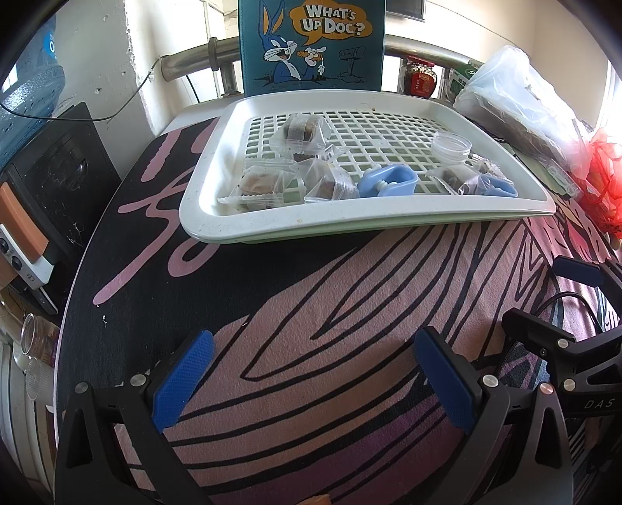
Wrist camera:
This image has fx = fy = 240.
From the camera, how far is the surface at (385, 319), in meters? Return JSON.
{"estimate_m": 0.119}
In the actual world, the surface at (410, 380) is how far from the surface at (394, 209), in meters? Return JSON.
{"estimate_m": 0.086}
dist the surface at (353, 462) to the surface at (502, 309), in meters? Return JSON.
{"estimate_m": 0.127}
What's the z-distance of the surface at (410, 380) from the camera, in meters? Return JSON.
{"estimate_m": 0.098}
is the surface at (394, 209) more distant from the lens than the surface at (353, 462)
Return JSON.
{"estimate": true}
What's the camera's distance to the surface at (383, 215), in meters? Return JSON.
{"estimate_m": 0.111}
